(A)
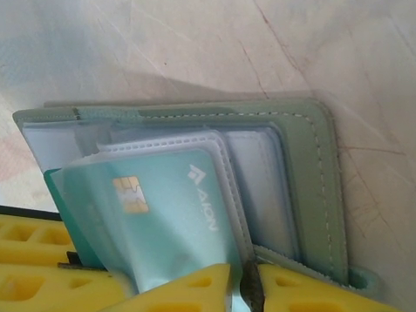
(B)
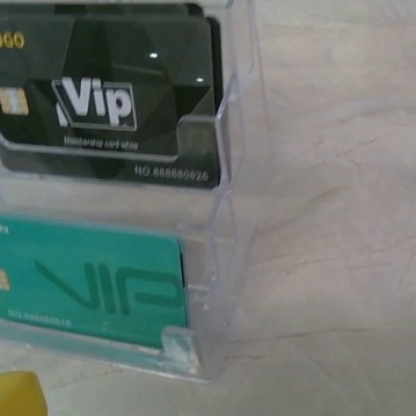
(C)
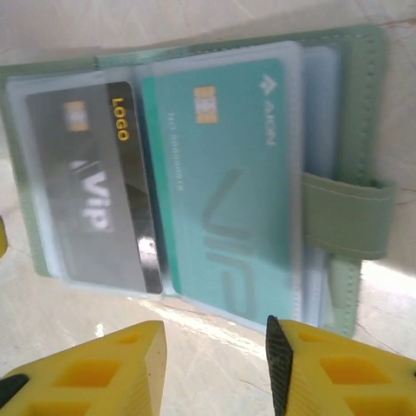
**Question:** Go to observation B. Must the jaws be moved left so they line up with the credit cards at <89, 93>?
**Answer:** yes

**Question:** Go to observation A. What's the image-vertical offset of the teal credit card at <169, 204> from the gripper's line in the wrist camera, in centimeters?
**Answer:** 2.0 centimetres up

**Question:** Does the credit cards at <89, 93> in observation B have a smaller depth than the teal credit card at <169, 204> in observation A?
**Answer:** no

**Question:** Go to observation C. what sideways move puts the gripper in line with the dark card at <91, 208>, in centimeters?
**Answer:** 5.4 centimetres to the left

